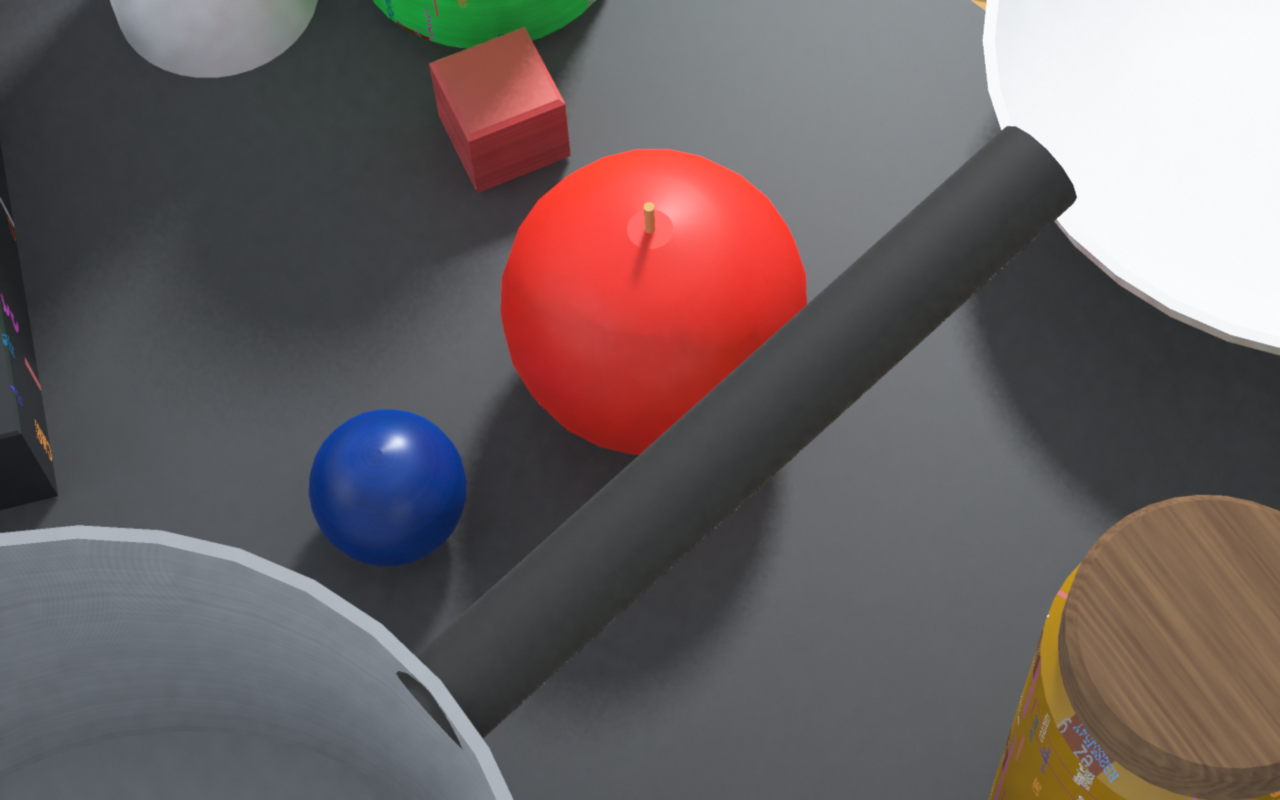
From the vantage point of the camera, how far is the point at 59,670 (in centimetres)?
55.0

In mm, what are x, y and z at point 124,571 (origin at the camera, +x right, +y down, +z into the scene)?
(-110, 37, 506)

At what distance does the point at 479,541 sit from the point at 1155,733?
0.227 m

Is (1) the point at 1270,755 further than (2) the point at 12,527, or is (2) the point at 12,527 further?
(2) the point at 12,527

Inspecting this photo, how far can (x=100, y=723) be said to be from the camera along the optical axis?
580mm

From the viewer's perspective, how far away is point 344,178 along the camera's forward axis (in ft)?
2.192

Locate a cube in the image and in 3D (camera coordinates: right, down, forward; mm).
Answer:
(501, 109), at (-37, -79, 643)

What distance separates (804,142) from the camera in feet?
2.194

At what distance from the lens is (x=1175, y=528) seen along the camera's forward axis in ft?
1.493

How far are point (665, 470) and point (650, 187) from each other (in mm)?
117

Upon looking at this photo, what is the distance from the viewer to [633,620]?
0.604m

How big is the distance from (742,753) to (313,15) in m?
0.257

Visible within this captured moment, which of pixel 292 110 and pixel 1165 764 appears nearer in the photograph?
pixel 1165 764

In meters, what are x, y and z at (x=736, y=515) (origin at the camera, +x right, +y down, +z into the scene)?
(0.025, 0.030, 0.617)

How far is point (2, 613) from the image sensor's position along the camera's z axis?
1.701 feet

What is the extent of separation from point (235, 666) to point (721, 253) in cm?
15.1

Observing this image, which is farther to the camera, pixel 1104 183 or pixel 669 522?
pixel 1104 183

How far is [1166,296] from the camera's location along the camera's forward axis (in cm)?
59.1
